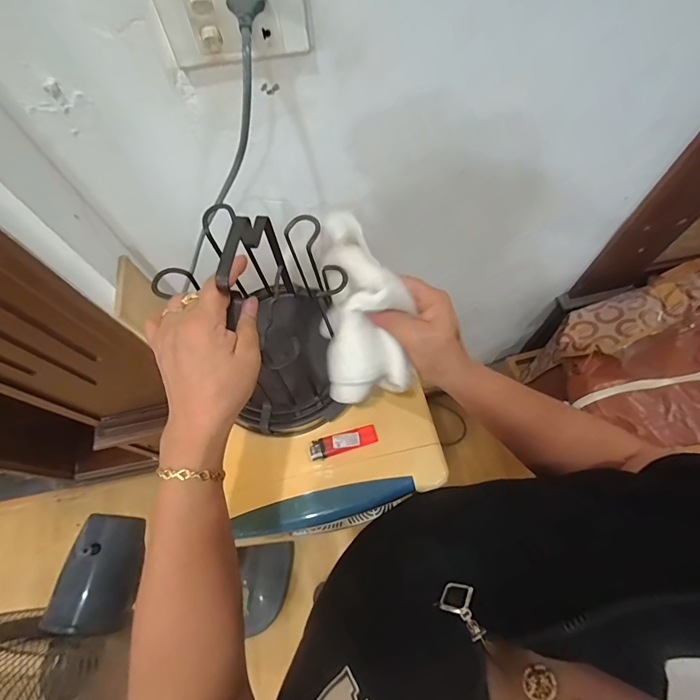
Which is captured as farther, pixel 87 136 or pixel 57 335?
pixel 57 335

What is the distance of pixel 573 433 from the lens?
1.164 ft

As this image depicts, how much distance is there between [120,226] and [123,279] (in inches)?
2.84

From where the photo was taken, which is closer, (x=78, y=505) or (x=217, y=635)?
(x=217, y=635)

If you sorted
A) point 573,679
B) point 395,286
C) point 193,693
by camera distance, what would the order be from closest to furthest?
point 573,679 → point 193,693 → point 395,286

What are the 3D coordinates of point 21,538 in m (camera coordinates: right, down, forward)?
(-1.163, 0.667, 1.350)

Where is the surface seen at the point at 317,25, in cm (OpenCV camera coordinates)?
(-2.9, -29.0, 34.1)

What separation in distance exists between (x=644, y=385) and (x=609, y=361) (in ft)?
0.219

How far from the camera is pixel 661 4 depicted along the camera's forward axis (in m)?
0.501

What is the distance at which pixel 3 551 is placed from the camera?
133.1cm

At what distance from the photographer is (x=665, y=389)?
0.658 metres

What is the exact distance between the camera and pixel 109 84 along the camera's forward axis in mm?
355

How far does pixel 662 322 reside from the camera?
0.745m

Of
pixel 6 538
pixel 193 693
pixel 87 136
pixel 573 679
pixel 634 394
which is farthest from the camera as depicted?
pixel 6 538

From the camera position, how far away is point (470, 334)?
90.0 cm

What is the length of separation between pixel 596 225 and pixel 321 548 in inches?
45.98

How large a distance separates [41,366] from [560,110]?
3.075 ft

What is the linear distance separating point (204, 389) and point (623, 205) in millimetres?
758

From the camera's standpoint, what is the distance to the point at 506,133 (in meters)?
0.718

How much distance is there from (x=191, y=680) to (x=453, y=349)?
314mm

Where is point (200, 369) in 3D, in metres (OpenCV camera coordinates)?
(-0.107, 0.014, 0.274)

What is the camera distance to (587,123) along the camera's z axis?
0.634 meters

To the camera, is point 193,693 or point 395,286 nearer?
point 193,693
